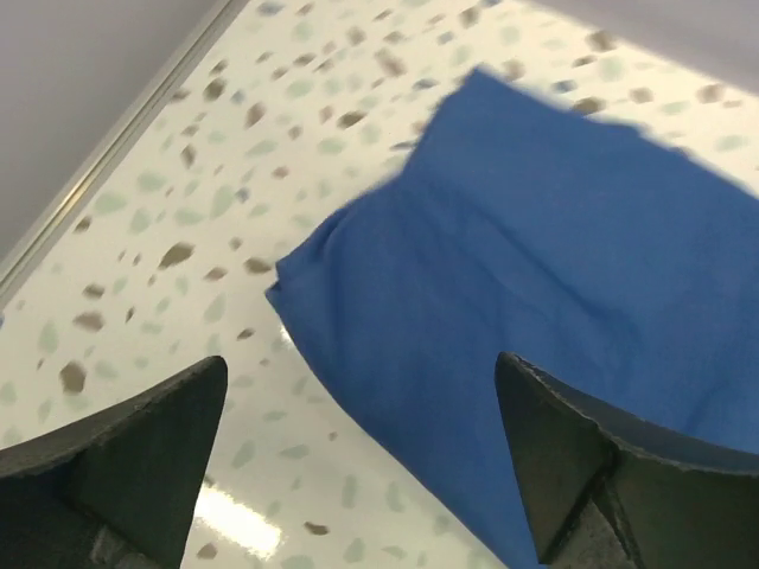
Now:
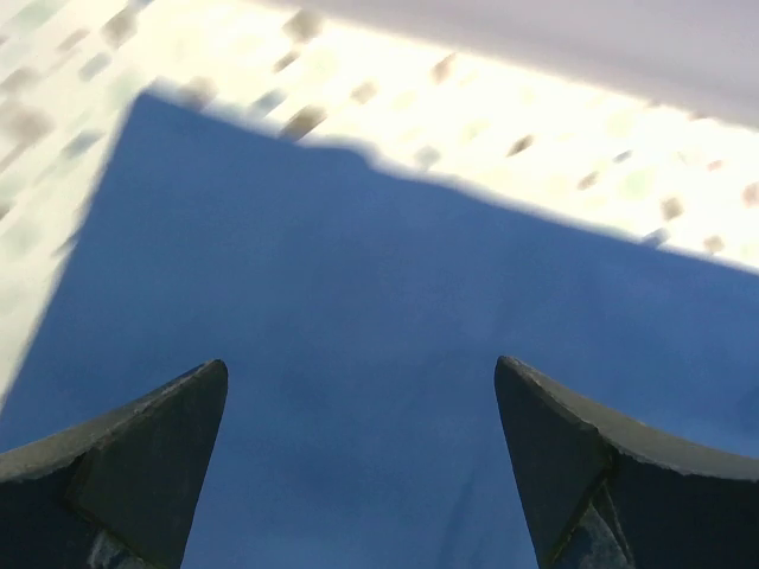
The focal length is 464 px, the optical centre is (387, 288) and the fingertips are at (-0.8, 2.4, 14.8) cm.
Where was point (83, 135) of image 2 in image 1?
[425, 80]
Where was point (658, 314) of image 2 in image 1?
out of view
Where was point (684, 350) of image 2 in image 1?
out of view
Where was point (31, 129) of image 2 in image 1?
[392, 69]
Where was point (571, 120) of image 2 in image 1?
out of view
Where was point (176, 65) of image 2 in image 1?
[501, 49]
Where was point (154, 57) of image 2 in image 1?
[487, 41]
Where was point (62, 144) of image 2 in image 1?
[410, 82]
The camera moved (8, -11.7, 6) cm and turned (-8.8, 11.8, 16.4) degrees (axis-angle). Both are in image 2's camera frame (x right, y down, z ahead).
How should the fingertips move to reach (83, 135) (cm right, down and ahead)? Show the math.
Match in image 1: (425, 80)
Lens distortion: small
With the camera's turn undone = (425, 80) rotated by (8.8, -11.8, -16.4) degrees = (251, -5)
Parallax in x = 251 - 83 = 168 px
Pixels from centre = 251 - 387 = -136 px
Depth = (focal length * move right - pixels from centre * move ahead) / parallax = (464 * 8 - (-136) * 6) / 168 = (3712 - (-816)) / 168 = 4528 / 168 = 27.0 cm
Right of the camera ~ -17.9 cm
Down from the camera ~ -9.0 cm
Offset = (right, down, depth) - fingertips = (-17.9, -9.0, 27.0) - (-0.8, 2.4, 14.8) = (-17.1, -11.4, 12.2) cm
Is that point where the fingertips would close? no
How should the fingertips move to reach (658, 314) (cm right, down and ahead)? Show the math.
Match in image 1: out of view, so can't triangulate
Depth ~ 29.3 cm
Right of the camera ~ 17.4 cm
Down from the camera ~ 1.7 cm
Offset = (right, down, depth) - fingertips = (17.4, 1.7, 29.3) - (-0.8, 2.4, 14.8) = (18.2, -0.7, 14.5) cm
Is that point where the fingertips would close? no
